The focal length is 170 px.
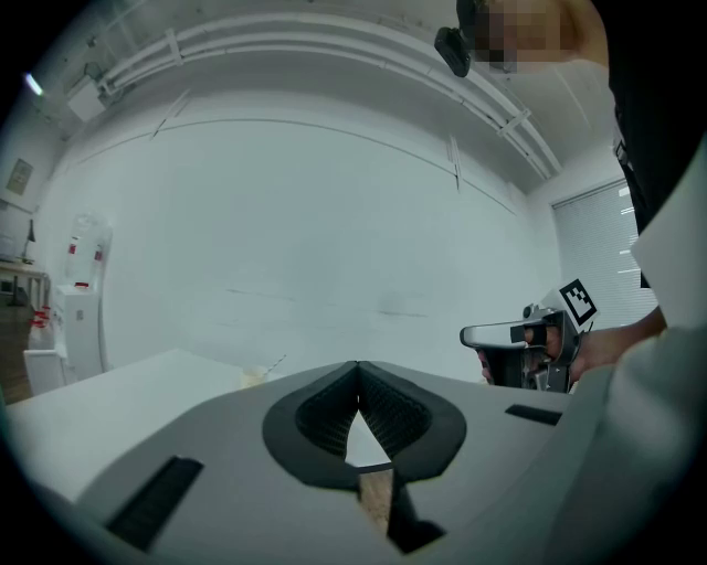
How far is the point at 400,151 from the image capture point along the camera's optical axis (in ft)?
3.014

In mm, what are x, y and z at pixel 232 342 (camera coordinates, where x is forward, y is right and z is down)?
(642, -557, 278)

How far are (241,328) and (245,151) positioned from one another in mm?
958

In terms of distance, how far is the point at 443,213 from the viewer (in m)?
0.958

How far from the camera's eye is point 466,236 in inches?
39.16

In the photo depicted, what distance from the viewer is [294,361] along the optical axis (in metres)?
0.699

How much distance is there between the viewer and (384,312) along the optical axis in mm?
816

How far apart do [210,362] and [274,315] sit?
349mm

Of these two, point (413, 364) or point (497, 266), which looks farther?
point (497, 266)

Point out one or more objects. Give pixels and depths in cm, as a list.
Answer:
- cup (255, 377): 39.2 cm

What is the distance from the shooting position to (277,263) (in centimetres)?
72.0

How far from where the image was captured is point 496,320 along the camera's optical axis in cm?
102.7

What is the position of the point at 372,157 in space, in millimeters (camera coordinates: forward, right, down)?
(868, 114, -760)

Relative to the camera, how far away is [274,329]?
2.272 feet

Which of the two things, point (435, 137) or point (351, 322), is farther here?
point (435, 137)

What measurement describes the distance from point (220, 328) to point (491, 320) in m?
1.667

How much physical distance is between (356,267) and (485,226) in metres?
1.096
